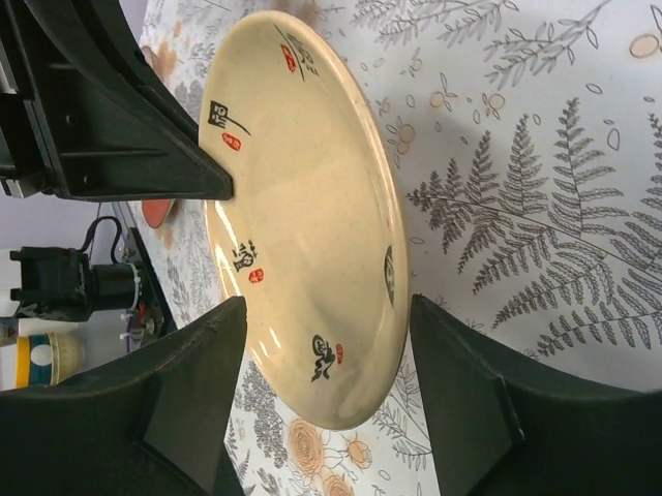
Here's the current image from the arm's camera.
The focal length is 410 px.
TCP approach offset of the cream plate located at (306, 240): 3.2 cm
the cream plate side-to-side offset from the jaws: left: 0.9 cm
